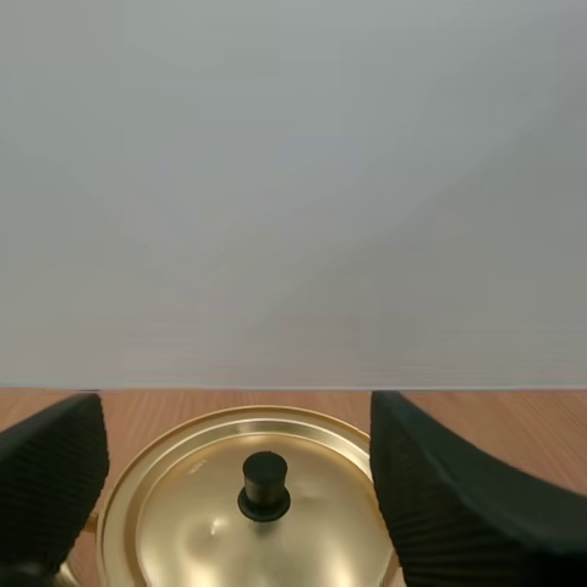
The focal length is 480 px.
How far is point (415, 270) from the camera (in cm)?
42.4
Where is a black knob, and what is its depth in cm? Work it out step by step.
Location: (264, 498)
Edge pixels: (264, 451), (264, 521)
Size in the image = 521 - 451 = 70 px
Actual size ≈ 3.3 cm
Distance from the camera = focal length * actual size / size in the image = 480 * 3.3 / 70 = 22.6 cm
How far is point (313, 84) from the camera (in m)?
0.358
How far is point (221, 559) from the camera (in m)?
0.218
